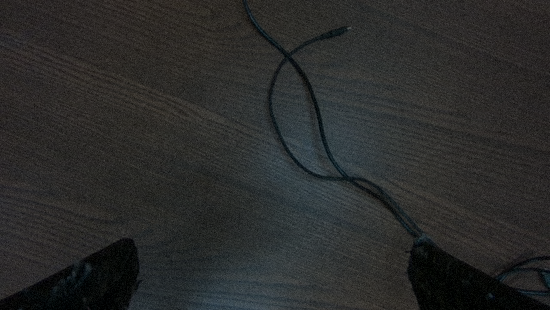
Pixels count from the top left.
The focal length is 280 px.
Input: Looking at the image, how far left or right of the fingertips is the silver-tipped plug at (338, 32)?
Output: right: 83 mm
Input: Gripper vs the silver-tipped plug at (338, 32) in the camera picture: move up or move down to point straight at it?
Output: up
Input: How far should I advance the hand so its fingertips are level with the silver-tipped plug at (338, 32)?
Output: 334 mm
